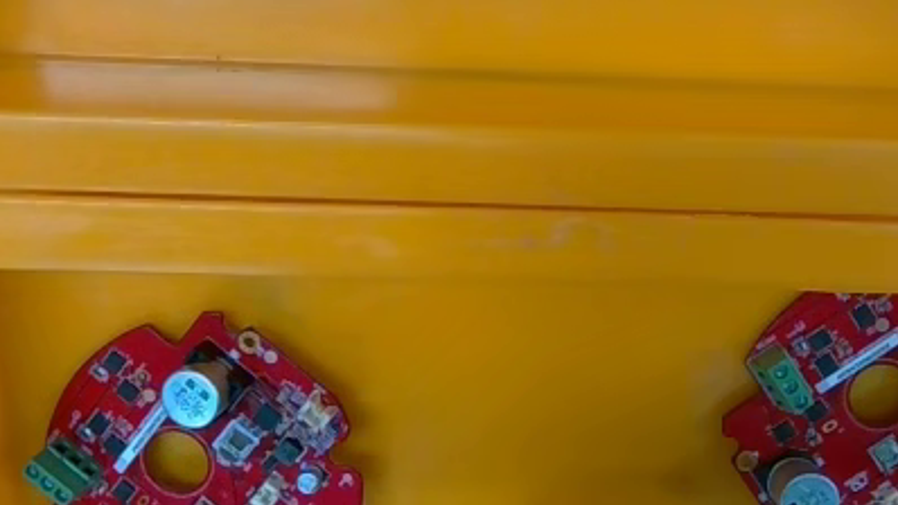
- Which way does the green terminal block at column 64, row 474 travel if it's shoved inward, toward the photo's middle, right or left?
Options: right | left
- right
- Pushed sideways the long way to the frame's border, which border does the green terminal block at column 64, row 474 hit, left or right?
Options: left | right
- right
